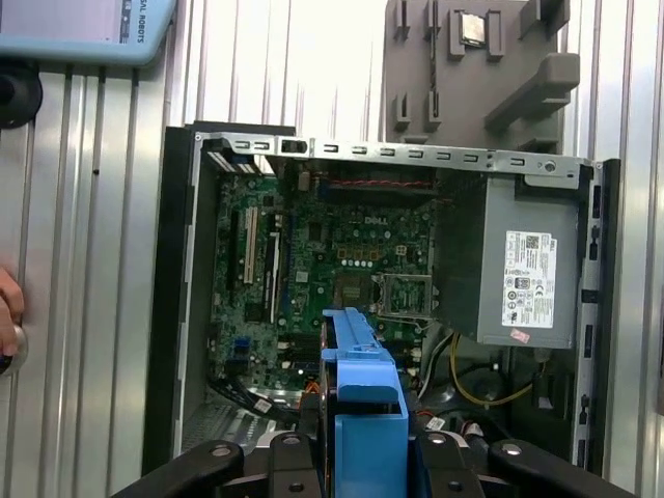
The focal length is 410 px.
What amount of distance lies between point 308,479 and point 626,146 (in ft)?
1.90

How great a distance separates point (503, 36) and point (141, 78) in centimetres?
43.6

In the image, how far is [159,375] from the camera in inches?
12.36

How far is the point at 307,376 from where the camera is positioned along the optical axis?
1.509ft

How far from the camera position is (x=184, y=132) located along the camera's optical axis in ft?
1.04

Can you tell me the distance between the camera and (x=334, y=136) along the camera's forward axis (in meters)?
0.49

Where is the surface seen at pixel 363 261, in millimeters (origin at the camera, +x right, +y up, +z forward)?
(38, -8, 469)

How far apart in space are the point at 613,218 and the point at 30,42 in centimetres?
61.8

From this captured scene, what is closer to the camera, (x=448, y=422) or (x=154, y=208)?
(x=448, y=422)

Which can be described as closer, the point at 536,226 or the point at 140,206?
the point at 536,226

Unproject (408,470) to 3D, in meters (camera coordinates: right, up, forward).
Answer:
(0.022, -0.062, 0.118)

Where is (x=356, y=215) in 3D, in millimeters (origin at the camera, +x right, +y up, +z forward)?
(30, 46, 475)

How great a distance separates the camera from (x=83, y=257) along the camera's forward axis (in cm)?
48.8

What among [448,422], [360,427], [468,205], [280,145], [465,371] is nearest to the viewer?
[360,427]

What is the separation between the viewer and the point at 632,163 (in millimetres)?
497

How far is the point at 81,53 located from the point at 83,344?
336 mm

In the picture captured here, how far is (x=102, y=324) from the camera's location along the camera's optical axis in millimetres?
487

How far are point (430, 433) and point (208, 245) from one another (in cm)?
33.4

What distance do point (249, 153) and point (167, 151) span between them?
6.3cm

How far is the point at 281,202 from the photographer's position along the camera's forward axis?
1.555ft

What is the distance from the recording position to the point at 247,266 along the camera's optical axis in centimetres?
46.1

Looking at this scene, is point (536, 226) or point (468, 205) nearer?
point (536, 226)

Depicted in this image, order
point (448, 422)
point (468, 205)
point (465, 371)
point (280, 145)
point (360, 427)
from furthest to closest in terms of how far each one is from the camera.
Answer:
point (465, 371)
point (448, 422)
point (468, 205)
point (280, 145)
point (360, 427)
